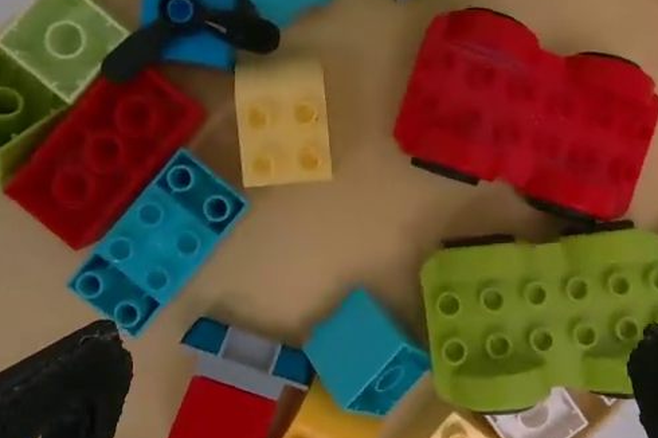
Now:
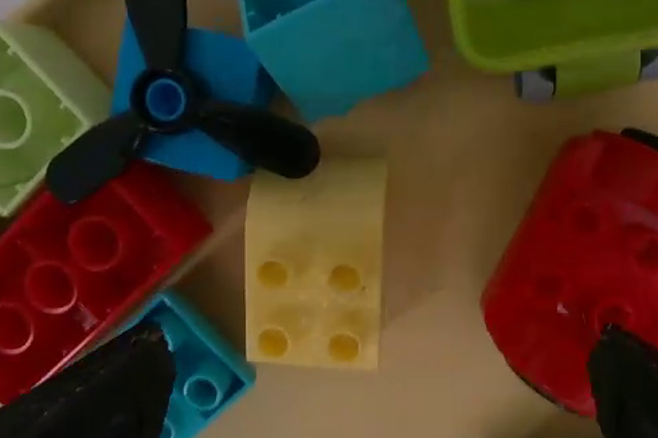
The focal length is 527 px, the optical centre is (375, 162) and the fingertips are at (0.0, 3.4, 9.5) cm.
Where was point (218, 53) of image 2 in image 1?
out of view
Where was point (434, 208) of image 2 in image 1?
[354, 84]
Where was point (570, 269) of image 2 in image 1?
[443, 92]
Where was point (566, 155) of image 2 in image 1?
[429, 27]
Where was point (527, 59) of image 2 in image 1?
out of view
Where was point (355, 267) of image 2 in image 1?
[310, 106]
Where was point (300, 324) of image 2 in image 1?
[278, 151]
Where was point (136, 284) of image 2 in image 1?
[165, 144]
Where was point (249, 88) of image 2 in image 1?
[230, 0]
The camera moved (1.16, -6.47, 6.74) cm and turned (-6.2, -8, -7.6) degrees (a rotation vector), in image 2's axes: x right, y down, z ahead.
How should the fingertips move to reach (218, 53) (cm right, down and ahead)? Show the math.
Match in image 1: out of view, so can't triangulate
Depth ≈ 11.5 cm
Right of the camera = (x − centre x) × depth / focal length = (218 − 375) × 11.5 / 527 = -3.4 cm
Down from the camera = (y − centre y) × depth / focal length = (53 − 162) × 11.5 / 527 = -2.4 cm
Offset = (right, down, depth) − fingertips = (-3.4, -2.4, 11.5) − (0.0, 3.4, 9.5) = (-3.4, -5.8, 2.0) cm
Between the fingers? no
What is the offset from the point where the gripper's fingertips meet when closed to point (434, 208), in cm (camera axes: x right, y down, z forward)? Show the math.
Match in image 1: (354, 84)
Lens distortion: small
With the camera's turn undone = (354, 84) rotated by (6.2, 8, 7.6) degrees = (443, 27)
Shift in y = 27 − 208 = -181 px
Pixels from centre = 27 − 162 = -135 px
Depth = (focal length × move down − pixels from centre × move ahead) / shift = (527 × (-6.47) − (-135) × 6.74) / (-181) = (-3409.69 − (-909.9)) / (-181) = -2499.79 / (-181) = 13.8 cm
Right of the camera = (x − centre x) × depth / focal length = (434 − 375) × 13.8 / 527 = 1.5 cm
Down from the camera = (y − centre y) × depth / focal length = (208 − 162) × 13.8 / 527 = 1.2 cm
Offset = (right, down, depth) − fingertips = (1.5, 1.2, 13.8) − (0.0, 3.4, 9.5) = (1.5, -2.2, 4.3) cm
Between the fingers? no
